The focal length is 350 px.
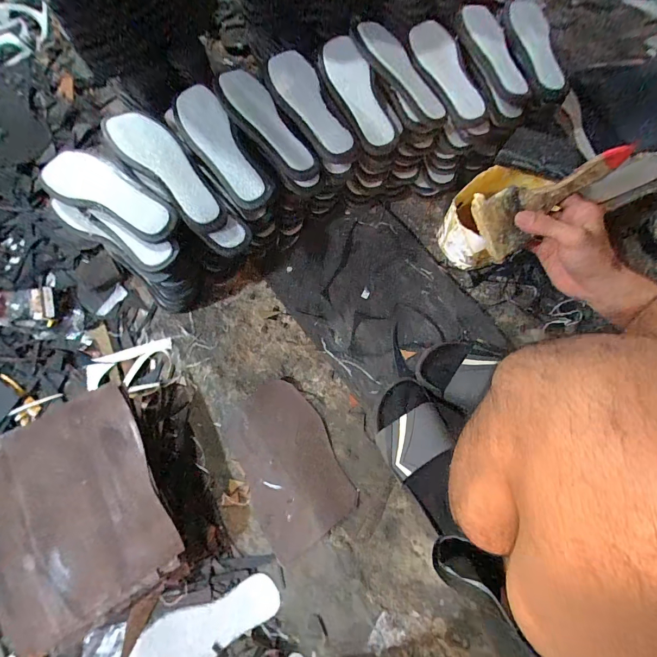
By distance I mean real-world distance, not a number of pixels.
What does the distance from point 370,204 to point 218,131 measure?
0.311 metres

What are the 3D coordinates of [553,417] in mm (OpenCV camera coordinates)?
(101, 40, 156)

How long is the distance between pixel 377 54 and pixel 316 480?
0.723 metres

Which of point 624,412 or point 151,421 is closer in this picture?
point 624,412

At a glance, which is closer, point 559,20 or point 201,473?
point 201,473

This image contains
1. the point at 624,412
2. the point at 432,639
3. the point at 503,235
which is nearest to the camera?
the point at 624,412

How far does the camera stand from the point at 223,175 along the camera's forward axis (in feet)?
1.824

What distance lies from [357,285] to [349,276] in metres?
0.025

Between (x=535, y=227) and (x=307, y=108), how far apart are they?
41.7 centimetres

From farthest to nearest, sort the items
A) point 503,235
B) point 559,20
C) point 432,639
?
point 559,20, point 432,639, point 503,235

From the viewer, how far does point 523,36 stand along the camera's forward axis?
63.1cm

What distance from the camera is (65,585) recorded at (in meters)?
0.446

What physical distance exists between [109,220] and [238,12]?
2.347ft

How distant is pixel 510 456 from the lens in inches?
7.15

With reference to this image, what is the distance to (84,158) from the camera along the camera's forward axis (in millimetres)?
517

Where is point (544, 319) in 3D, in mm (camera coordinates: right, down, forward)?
(391, -16, 626)

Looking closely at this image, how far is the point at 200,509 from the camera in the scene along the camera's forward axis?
0.585 m

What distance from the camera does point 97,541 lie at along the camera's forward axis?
46.8 cm

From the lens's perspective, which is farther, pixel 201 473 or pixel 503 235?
pixel 201 473

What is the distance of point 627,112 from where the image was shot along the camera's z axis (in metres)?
0.825

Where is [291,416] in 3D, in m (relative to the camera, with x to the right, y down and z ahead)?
(-0.063, 0.149, 0.584)

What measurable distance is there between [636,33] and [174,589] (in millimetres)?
1507

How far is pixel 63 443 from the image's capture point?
1.641 feet
